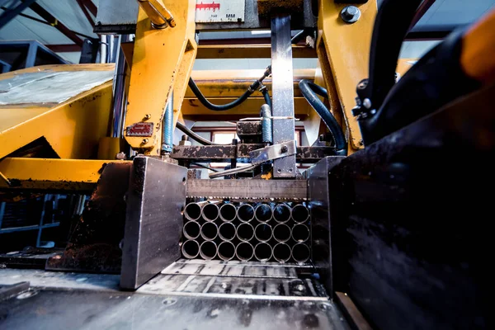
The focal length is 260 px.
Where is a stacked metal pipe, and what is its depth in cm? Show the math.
Position in the image: (247, 231)
Opposite edges: (183, 229), (308, 233)
Size in pixels = √((308 − 183)² + (233 − 229)²) = 125 px
Actual size ≈ 25.3 cm
Distance from the camera = focal length × actual size ÷ size in pixels = 260 × 25.3 ÷ 125 = 52.6 cm
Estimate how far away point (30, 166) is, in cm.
55.7
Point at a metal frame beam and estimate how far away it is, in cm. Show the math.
Position in the image: (283, 91)
Opposite edges: (280, 16), (285, 176)
Size in pixels = √((285 − 280)² + (176 − 16)²) = 160 px
Actual size ≈ 39.5 cm
Distance from the camera = focal length × actual size ÷ size in pixels = 260 × 39.5 ÷ 160 = 64.2 cm
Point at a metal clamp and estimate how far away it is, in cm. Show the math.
Position in the image: (273, 153)
Opposite edges: (251, 158), (294, 146)
Size in pixels = √((294 − 251)² + (158 − 146)²) = 45 px
Actual size ≈ 10.1 cm
Distance from the camera = focal length × actual size ÷ size in pixels = 260 × 10.1 ÷ 45 = 58.4 cm
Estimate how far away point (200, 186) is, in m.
0.546
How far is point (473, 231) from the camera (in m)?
0.212
